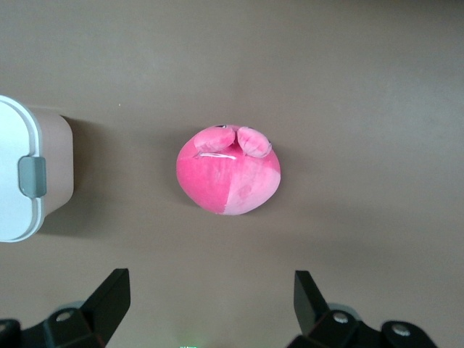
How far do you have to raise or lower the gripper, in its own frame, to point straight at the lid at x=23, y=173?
Shift 2.9 centimeters up.
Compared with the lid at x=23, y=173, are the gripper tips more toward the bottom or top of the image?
The gripper tips are closer to the bottom edge than the lid at x=23, y=173.
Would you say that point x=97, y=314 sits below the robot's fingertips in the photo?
Yes.
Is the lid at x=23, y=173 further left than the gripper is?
Yes.
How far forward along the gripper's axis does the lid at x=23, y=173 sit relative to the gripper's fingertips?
Something like 28.9 centimeters.
